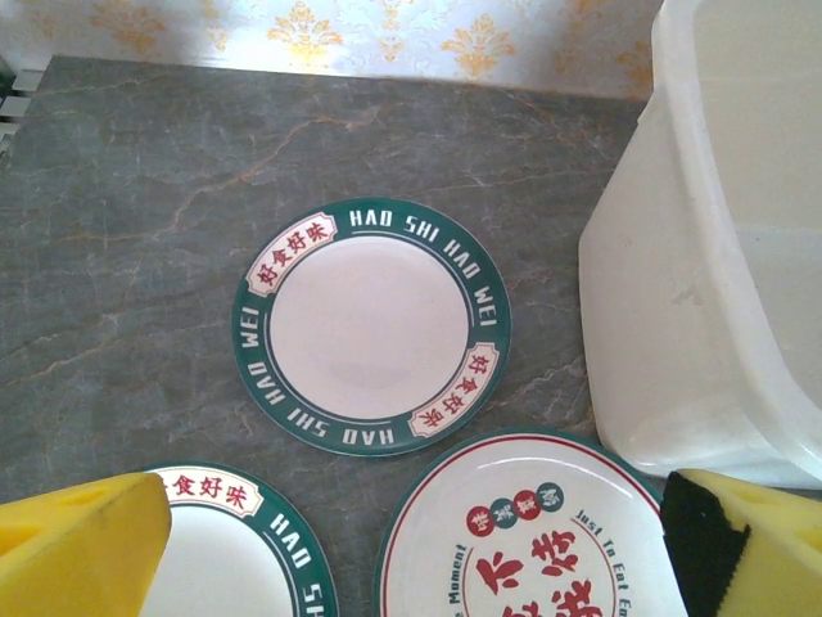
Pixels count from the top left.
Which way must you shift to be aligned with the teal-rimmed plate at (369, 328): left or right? Left
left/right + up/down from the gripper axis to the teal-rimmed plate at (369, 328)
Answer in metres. Left 0.029 m, then down 0.087 m
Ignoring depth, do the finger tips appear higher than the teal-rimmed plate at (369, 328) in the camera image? No
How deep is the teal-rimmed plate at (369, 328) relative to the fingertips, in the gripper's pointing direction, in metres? 0.230 m
